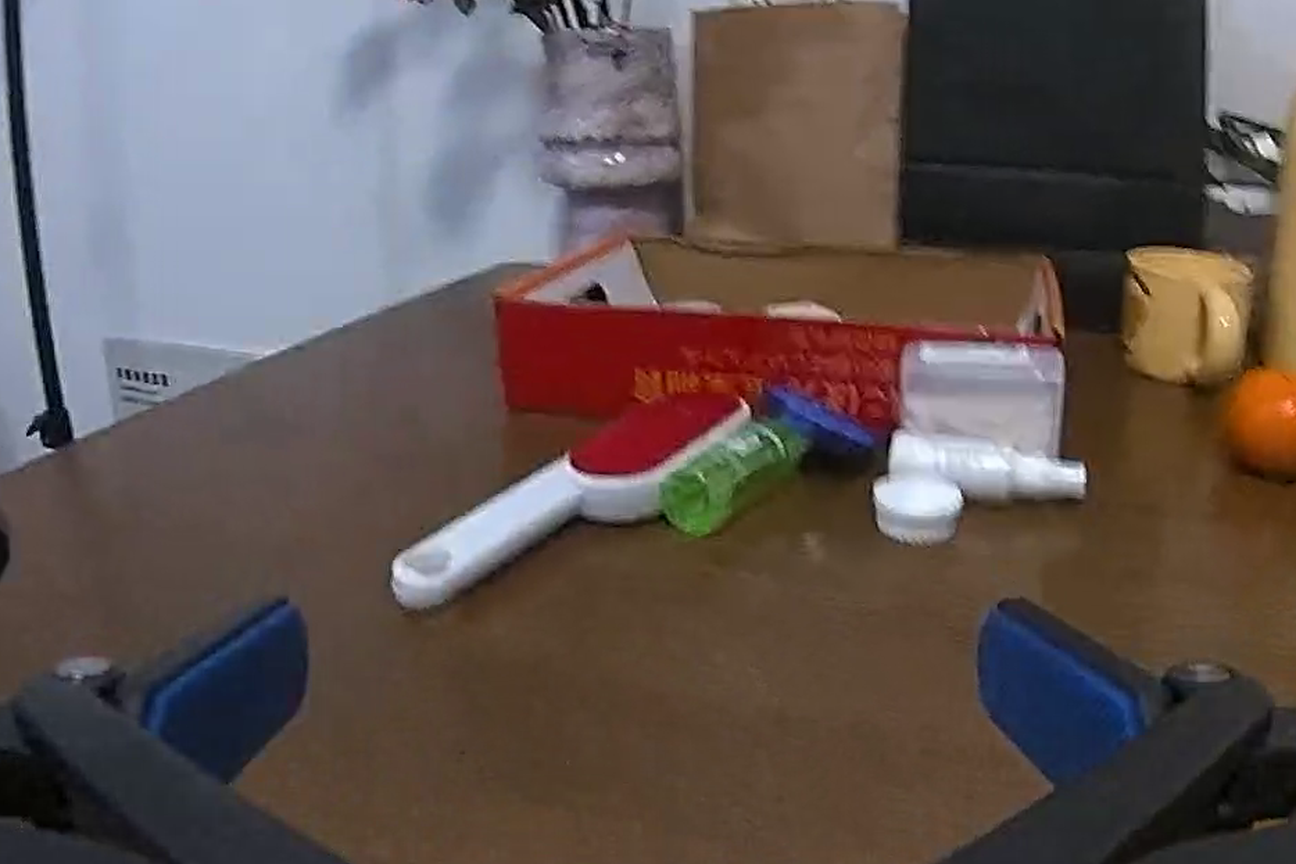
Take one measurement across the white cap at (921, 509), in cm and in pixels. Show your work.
Real size ≈ 4.1 cm
Opposite edges: (873, 509), (962, 509)
Size in pixels = 962 − 873 = 89 px
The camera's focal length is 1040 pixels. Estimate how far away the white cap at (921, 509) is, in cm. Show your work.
Depth = focal length × real size / size in pixels = 1040 × 4.1 / 89 = 47.9 cm
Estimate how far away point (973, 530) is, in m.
0.458
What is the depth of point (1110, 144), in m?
0.747
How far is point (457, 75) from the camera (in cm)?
109.2
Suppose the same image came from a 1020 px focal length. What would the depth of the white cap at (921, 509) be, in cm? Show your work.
Depth = focal length × real size / size in pixels = 1020 × 4.1 / 89 = 47.0 cm
